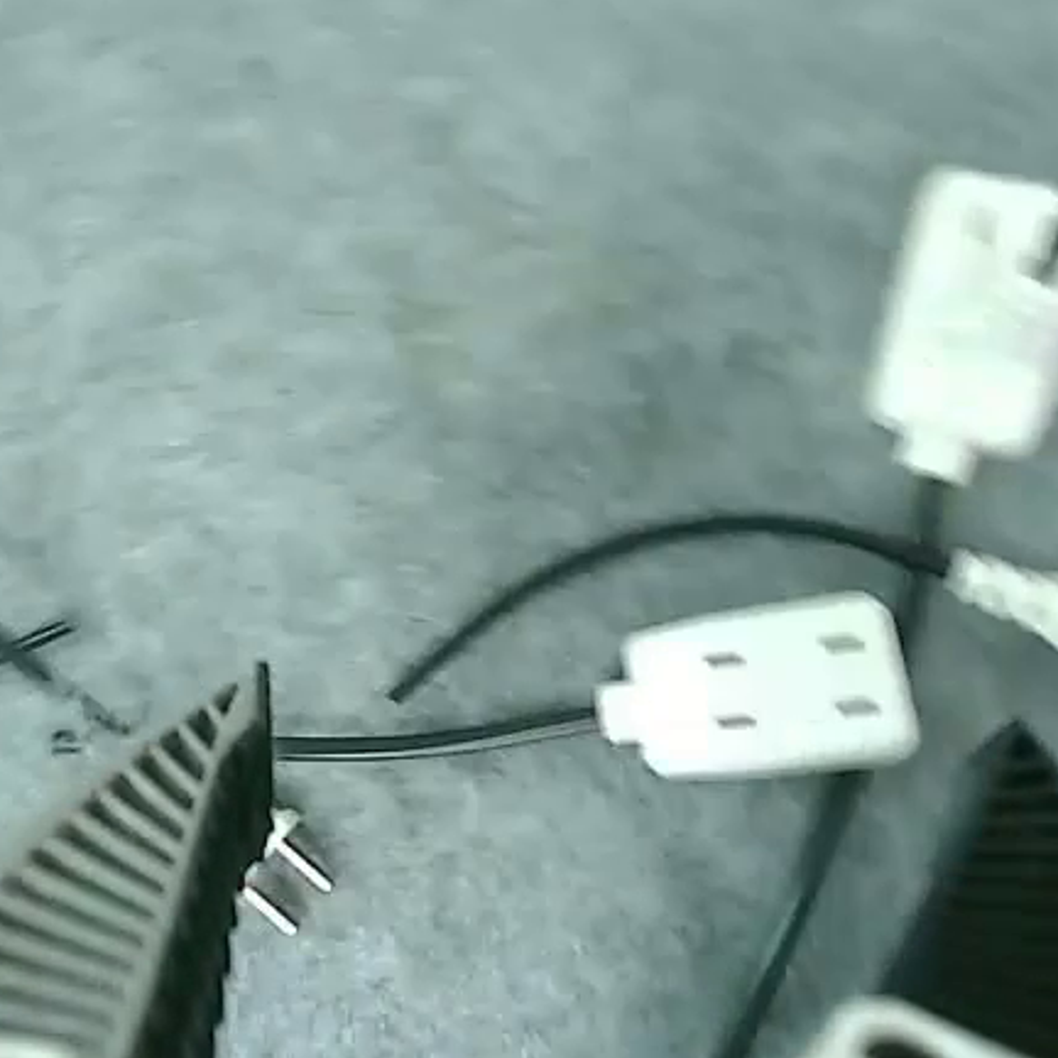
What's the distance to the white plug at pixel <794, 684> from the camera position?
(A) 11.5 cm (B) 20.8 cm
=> (B) 20.8 cm
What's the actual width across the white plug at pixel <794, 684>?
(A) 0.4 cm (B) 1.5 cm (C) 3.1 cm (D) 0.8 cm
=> (C) 3.1 cm
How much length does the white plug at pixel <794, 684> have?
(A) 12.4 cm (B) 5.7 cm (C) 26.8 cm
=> (B) 5.7 cm
